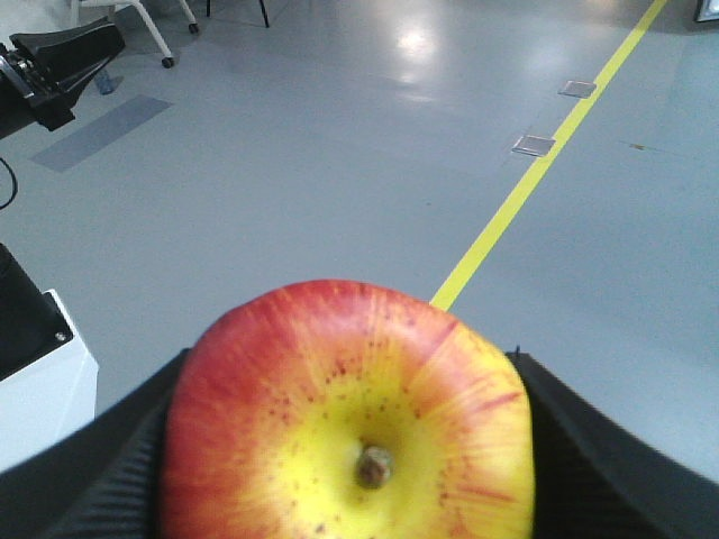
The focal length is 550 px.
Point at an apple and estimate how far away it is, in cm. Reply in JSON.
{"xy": [338, 410], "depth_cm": 9.3}
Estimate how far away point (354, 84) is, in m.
2.569
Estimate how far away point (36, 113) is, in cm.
40.1
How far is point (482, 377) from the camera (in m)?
0.096
